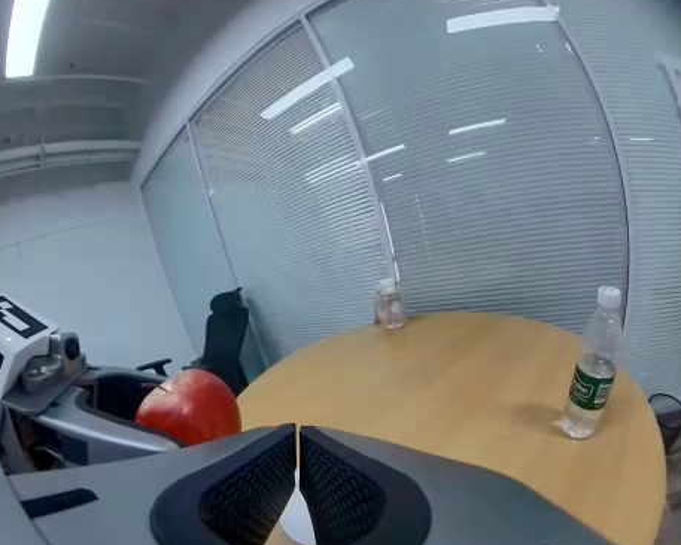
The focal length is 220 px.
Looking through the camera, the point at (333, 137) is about 1018 millimeters away.
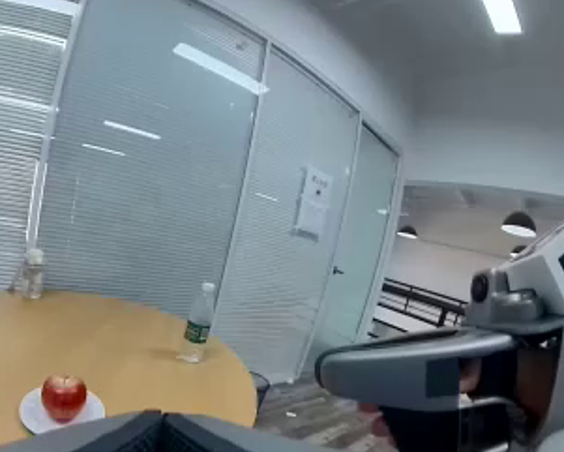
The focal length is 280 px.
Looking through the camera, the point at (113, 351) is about 572 millimeters away.
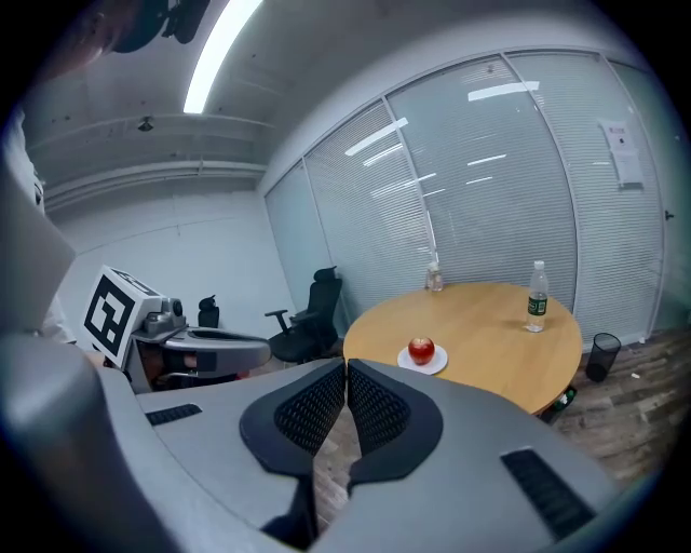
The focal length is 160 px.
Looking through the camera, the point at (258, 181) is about 2266 millimeters away.
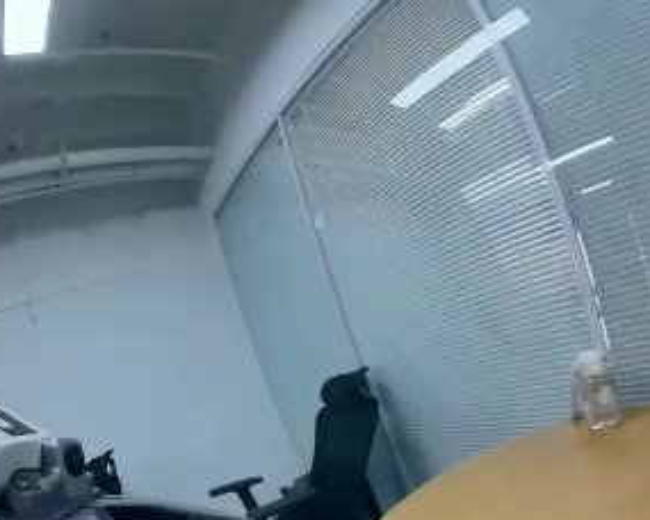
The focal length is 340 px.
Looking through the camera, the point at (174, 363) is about 2256 millimeters away.
